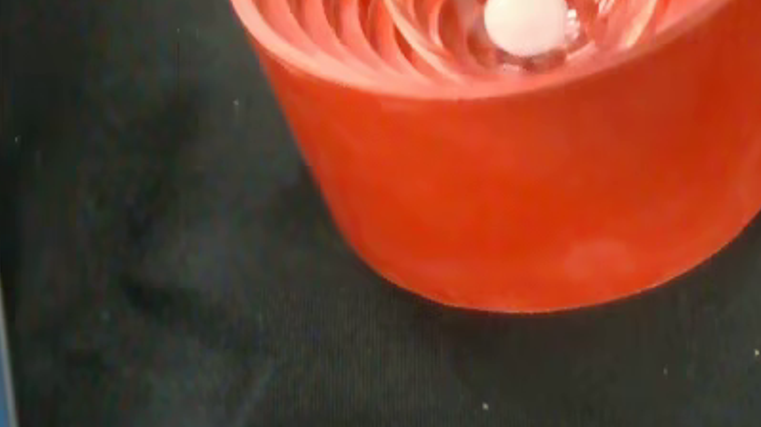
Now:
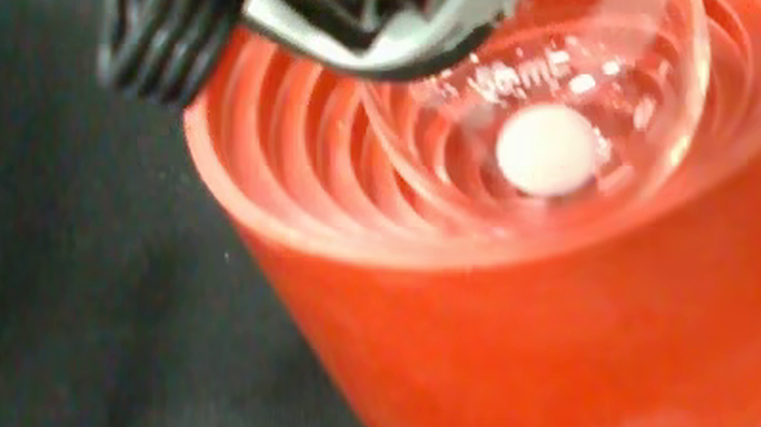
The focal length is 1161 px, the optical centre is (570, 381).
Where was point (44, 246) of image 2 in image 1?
[74, 83]
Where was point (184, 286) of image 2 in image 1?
[199, 125]
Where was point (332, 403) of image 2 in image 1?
[326, 228]
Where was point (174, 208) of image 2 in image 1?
[192, 59]
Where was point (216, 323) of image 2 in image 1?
[227, 157]
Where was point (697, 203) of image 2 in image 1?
[642, 56]
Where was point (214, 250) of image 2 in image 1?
[227, 97]
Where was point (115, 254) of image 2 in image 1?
[138, 94]
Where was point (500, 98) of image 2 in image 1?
out of view
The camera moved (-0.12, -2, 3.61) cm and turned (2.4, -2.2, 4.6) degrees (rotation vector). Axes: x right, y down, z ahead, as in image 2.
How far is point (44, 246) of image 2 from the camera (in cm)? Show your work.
Same point in image 1: (74, 83)
Lens distortion: small
With the camera's turn undone = (74, 83) rotated by (-2.4, 2.2, -4.6) degrees = (110, 176)
Shift in y = 176 - 246 = -70 px
Pixels from centre = 176 - 381 = -205 px
Depth = (focal length * move down - pixels from centre * move ahead) / shift = (1161 * (-2) - (-205) * 3.61) / (-70) = (-2322 - (-740.05)) / (-70) = -1581.95 / (-70) = 22.6 cm
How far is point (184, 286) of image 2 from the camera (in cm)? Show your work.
Same point in image 1: (199, 125)
Lens distortion: small
With the camera's turn undone = (199, 125) rotated by (-2.4, 2.2, -4.6) degrees = (233, 206)
Shift in y = 206 - 286 = -80 px
Pixels from centre = 206 - 381 = -175 px
Depth = (focal length * move down - pixels from centre * move ahead) / shift = (1161 * (-2) - (-175) * 3.61) / (-80) = (-2322 - (-631.75)) / (-80) = -1690.25 / (-80) = 21.1 cm
